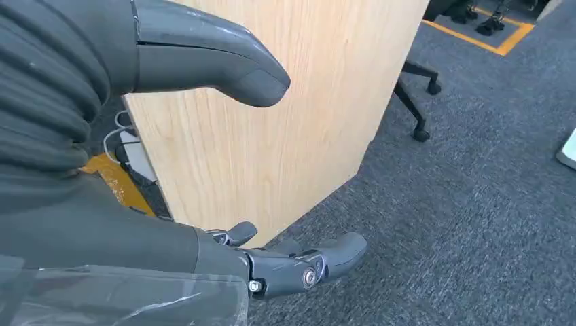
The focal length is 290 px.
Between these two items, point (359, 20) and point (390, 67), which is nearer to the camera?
point (359, 20)

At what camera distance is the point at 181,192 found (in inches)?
16.49

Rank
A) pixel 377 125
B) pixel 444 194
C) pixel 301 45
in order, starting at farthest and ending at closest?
1. pixel 444 194
2. pixel 377 125
3. pixel 301 45

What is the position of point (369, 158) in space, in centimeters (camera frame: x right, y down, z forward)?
(28.9, -2.3, 105.4)

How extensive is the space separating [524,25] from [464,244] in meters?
2.195

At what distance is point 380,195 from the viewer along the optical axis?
950mm

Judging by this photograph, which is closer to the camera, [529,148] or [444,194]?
[444,194]

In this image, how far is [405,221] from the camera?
897 mm

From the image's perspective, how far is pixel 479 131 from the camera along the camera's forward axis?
123.3 cm

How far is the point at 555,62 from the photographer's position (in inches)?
68.81

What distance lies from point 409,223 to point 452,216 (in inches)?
6.09

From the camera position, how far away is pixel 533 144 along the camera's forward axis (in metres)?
1.210

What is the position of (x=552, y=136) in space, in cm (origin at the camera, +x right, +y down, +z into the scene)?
(114.4, -12.6, 126.0)

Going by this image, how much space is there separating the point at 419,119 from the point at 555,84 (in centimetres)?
107.1

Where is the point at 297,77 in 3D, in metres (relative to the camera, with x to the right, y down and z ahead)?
(0.014, -0.132, 0.440)

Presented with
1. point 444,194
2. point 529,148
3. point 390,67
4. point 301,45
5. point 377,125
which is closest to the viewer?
point 301,45

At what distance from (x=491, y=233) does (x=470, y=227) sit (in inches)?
2.54

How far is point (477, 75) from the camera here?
1562 mm

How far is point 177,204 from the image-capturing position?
430mm

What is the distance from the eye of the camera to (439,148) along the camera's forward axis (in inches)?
44.77

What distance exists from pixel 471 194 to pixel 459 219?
132mm

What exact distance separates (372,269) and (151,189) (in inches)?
26.48

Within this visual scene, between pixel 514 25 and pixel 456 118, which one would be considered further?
pixel 514 25
